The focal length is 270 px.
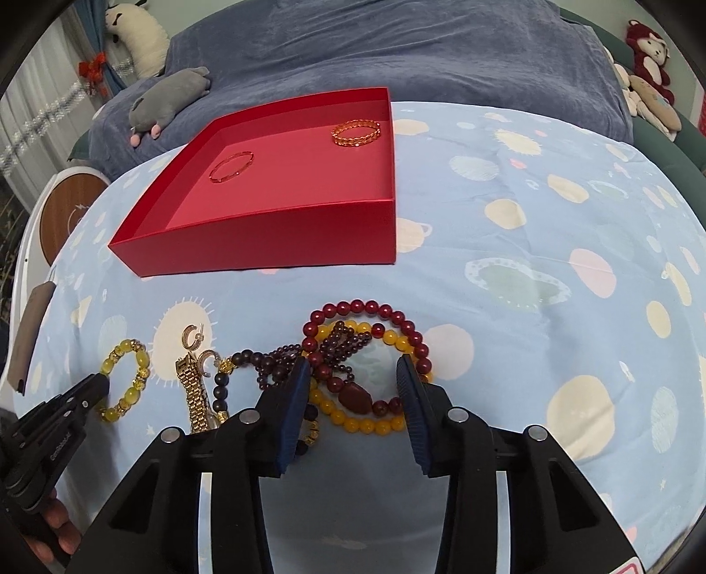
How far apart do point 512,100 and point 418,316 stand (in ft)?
2.851

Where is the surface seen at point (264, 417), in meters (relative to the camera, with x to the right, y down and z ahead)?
(-0.027, 0.037, 0.075)

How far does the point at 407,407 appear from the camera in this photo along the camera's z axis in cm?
9.7

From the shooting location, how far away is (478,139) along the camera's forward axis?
25.3cm

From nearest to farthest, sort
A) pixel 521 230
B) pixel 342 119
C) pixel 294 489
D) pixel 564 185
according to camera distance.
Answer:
pixel 294 489 → pixel 521 230 → pixel 564 185 → pixel 342 119

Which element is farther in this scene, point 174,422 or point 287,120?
point 287,120

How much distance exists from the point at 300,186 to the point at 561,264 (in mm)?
225

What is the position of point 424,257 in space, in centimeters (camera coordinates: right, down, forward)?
(4.5, -2.5, 17.1)

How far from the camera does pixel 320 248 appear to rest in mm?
161

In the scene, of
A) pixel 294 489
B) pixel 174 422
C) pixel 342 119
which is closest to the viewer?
pixel 294 489

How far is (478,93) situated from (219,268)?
0.850 meters

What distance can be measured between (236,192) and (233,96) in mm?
819

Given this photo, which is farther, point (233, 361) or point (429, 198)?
point (429, 198)

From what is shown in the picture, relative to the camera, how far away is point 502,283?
0.153 meters

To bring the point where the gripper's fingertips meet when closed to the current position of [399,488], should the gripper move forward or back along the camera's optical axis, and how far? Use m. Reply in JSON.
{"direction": "back", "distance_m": 0.026}

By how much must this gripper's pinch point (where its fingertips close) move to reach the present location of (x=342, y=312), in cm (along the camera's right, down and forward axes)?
(-0.8, -2.8, 2.3)

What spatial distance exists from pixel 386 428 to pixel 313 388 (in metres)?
0.040

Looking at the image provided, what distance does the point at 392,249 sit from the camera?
0.157 metres

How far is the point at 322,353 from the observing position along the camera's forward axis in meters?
0.134

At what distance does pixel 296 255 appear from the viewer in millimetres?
168

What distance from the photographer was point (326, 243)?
156 millimetres

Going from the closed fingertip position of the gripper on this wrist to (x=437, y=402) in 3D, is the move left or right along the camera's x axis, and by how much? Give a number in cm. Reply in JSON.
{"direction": "right", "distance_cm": 2.6}

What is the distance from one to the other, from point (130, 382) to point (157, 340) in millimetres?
43

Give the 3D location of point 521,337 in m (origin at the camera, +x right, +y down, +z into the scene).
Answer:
(0.094, 0.023, 0.132)

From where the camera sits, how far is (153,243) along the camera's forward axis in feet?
0.530

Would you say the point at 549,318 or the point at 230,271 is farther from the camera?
the point at 230,271

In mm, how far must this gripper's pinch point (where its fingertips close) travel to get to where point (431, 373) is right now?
38
